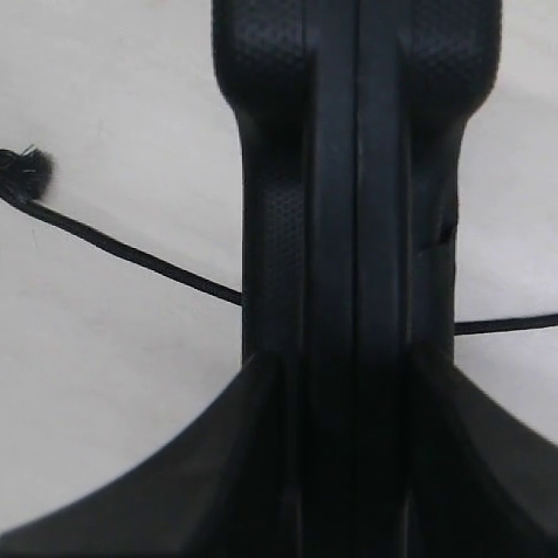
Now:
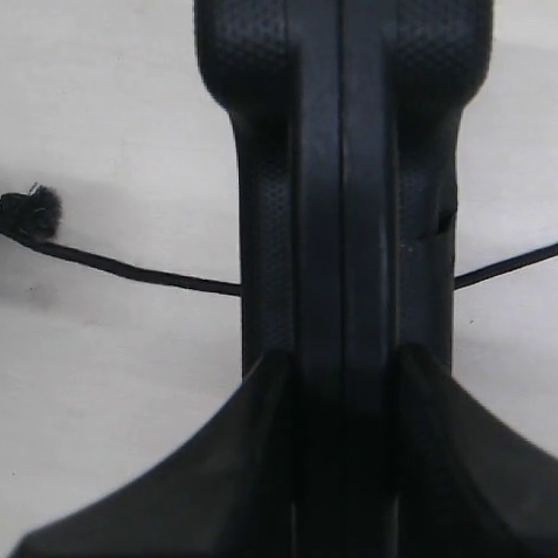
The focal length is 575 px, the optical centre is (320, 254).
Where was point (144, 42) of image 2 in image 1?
[143, 37]
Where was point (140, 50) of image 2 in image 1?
[138, 44]
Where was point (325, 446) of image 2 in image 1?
moved
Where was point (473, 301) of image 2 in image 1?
hidden
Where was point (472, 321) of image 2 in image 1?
hidden
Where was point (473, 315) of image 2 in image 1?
hidden
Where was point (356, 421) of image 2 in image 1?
moved
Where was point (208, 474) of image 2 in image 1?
on the gripper
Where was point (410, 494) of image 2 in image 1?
on the gripper
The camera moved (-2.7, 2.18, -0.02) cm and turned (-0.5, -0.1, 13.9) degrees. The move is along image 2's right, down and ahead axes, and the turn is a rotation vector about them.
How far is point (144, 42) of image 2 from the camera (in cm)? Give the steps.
Same point in image 1: (143, 37)
Lens distortion: small
With the camera's turn undone = (143, 37) rotated by (0.5, 0.1, -13.9) degrees = (96, 80)
Shift in x = 96 - 144 = -48 px
Pixels from centre = 96 - 320 = -224 px
Depth = (focal length × move right - pixels from centre × move ahead) / shift = (575 × (-2.7) - (-224) × (-0.02)) / (-48) = (-1552.5 - 4.48) / (-48) = -1556.98 / (-48) = 32.4 cm
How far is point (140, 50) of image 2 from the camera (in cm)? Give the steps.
Same point in image 1: (138, 44)
Lens distortion: small
With the camera's turn undone = (138, 44) rotated by (0.5, 0.1, -13.9) degrees = (93, 88)
Shift in x = 93 - 140 = -47 px
Pixels from centre = 93 - 320 = -227 px
Depth = (focal length × move right - pixels from centre × move ahead) / shift = (575 × (-2.7) - (-227) × (-0.02)) / (-47) = (-1552.5 - 4.54) / (-47) = -1557.04 / (-47) = 33.1 cm
